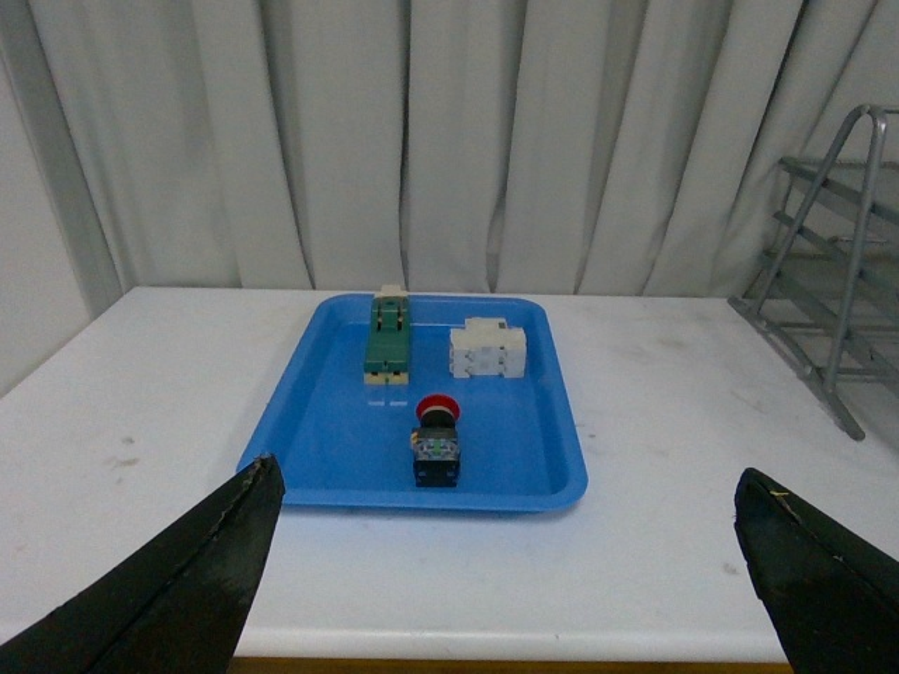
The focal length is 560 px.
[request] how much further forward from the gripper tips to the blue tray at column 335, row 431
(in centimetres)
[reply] 33.1
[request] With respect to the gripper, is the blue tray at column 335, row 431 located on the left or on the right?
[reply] left
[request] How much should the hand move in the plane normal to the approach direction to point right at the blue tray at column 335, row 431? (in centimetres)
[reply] left by 11.3, down by 25.8
